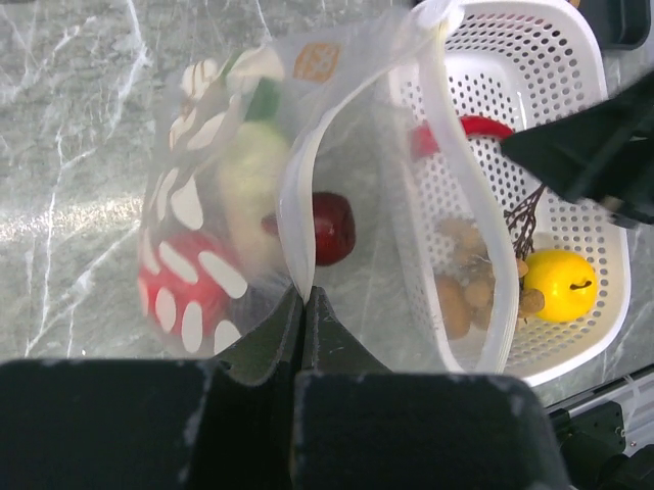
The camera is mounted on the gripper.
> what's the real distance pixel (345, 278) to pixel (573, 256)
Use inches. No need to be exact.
10
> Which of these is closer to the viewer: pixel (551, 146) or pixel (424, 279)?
pixel (551, 146)
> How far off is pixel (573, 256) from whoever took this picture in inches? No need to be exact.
16
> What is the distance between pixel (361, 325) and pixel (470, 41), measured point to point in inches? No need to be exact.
12
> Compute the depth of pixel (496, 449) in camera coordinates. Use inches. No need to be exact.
1
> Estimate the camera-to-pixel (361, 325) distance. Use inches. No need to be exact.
16
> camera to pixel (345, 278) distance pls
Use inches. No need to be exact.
16
